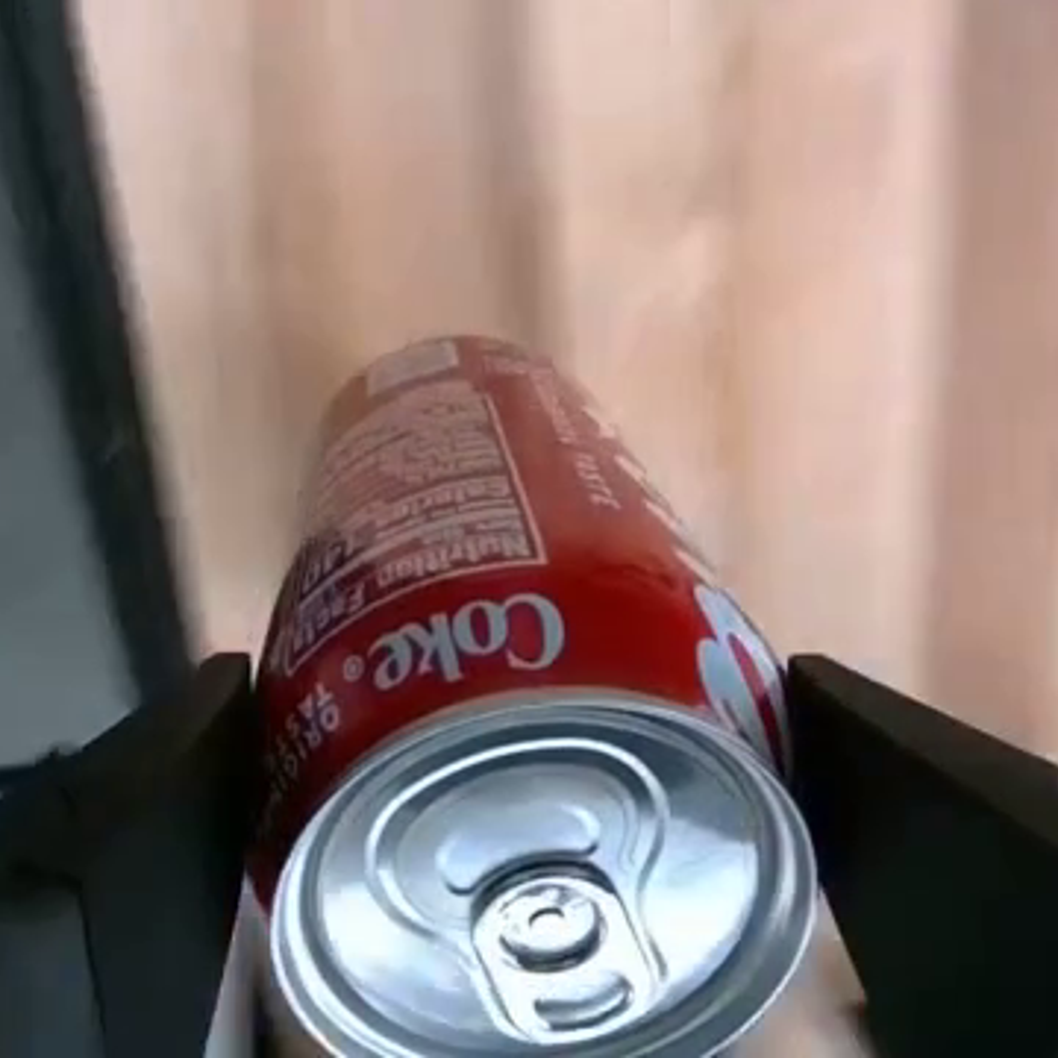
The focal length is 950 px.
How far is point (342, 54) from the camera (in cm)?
19.8
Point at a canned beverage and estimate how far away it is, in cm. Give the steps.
Position in the image: (536, 856)
Endpoints: (260, 696), (780, 696)
Size in the image = 780 - 260 = 520 px
Real size: about 5.1 cm
Depth = focal length * real size / size in the image = 950 * 5.1 / 520 = 9.3 cm
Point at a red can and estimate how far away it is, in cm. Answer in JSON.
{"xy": [498, 574], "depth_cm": 9.0}
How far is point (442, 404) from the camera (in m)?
0.13
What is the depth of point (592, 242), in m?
0.21
